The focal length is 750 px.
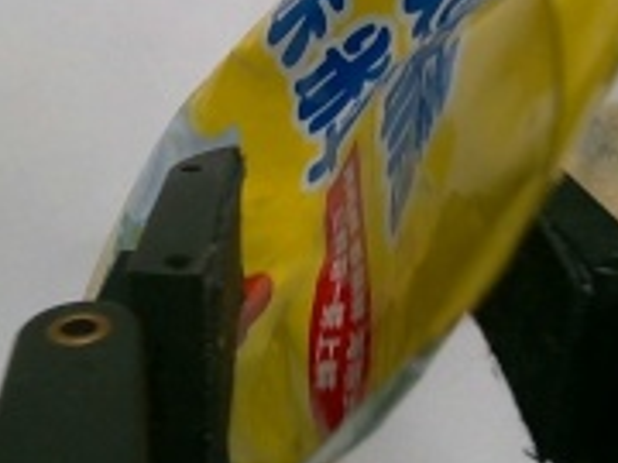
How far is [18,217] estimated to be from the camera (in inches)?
8.42

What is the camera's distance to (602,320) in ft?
0.250

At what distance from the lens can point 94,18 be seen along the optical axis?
0.259 metres

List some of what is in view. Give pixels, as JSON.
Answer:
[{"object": "pouch", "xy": [399, 132]}]

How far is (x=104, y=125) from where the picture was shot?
239 millimetres

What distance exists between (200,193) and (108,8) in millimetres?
196

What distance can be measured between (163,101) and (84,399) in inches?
7.88

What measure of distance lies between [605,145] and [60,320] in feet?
0.767

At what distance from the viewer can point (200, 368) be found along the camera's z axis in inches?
3.00

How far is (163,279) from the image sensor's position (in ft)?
0.245

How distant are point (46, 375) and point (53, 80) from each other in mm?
196

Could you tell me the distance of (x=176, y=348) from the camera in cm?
7.6

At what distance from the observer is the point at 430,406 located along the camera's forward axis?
0.229m

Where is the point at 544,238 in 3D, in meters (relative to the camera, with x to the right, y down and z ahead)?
(0.026, 0.001, 0.084)

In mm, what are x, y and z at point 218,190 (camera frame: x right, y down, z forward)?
(-12, -5, 94)
